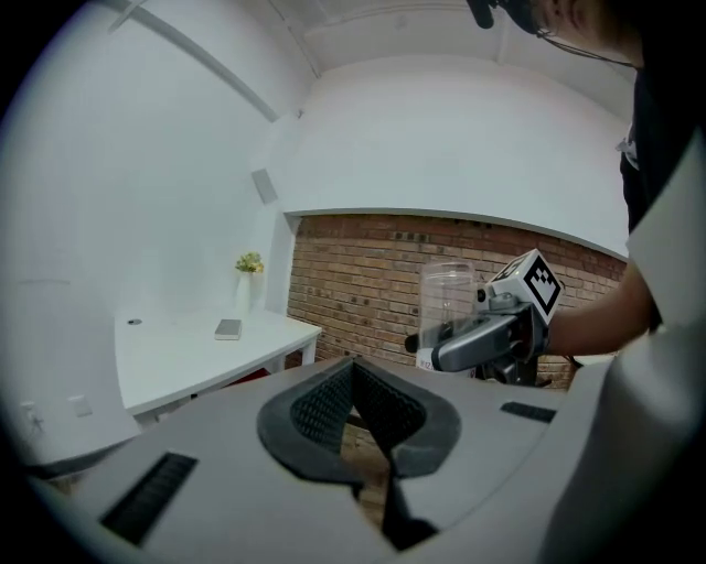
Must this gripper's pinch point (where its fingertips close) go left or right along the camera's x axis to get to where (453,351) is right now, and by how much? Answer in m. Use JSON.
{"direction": "right", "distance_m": 0.076}

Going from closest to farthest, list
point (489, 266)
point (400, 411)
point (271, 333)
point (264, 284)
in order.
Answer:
1. point (400, 411)
2. point (271, 333)
3. point (489, 266)
4. point (264, 284)

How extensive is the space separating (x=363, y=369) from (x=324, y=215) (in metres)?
1.129

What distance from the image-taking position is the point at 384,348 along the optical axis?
0.941 m

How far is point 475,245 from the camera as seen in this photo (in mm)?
779

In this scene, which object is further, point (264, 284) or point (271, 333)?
point (264, 284)

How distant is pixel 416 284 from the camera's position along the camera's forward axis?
889 millimetres

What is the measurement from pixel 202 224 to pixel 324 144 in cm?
89.6

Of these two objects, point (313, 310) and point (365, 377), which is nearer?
point (365, 377)

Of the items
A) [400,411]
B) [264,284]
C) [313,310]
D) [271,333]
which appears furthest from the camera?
[313,310]

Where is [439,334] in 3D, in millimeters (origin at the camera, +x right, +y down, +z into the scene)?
(86, 53, 150)

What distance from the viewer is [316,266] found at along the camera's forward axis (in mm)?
1100

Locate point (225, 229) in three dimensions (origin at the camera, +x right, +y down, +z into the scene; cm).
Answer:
(-74.0, -29.9, 81.3)

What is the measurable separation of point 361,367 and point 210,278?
104.8cm

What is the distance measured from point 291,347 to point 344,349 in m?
0.470

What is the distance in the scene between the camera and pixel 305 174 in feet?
3.170

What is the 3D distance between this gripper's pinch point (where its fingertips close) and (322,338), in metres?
1.047

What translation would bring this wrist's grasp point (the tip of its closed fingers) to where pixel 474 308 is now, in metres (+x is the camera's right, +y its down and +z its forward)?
(0.116, -0.025, 0.036)

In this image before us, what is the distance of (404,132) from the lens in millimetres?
754

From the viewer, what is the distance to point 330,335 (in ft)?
3.477

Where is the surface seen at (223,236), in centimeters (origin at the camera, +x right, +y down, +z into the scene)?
(-74.7, -25.8, 80.7)

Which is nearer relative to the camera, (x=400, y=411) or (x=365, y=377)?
(x=400, y=411)

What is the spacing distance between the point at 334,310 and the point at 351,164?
0.897m

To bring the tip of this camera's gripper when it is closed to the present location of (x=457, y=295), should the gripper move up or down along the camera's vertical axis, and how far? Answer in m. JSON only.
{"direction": "up", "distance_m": 0.039}

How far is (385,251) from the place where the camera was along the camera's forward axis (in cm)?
94.9

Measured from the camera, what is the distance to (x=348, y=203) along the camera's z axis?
86.8cm

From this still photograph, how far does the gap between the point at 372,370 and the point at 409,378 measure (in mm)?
22
